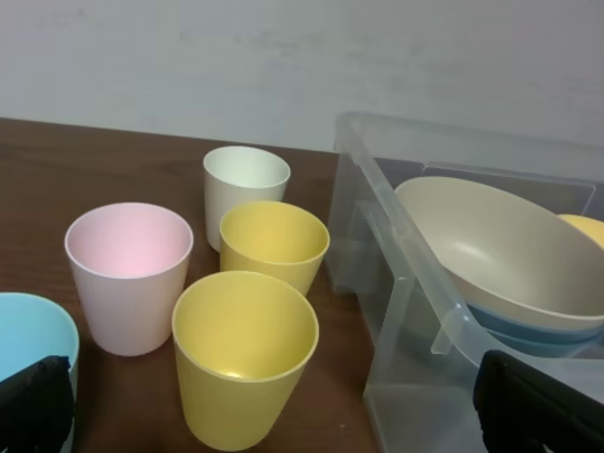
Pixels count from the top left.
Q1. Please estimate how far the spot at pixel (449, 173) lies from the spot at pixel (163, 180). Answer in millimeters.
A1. Roughly 312 mm in a straight line.

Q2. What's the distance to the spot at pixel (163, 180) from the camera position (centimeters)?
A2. Maybe 48.3 cm.

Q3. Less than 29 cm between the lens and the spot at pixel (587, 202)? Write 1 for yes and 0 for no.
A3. 0

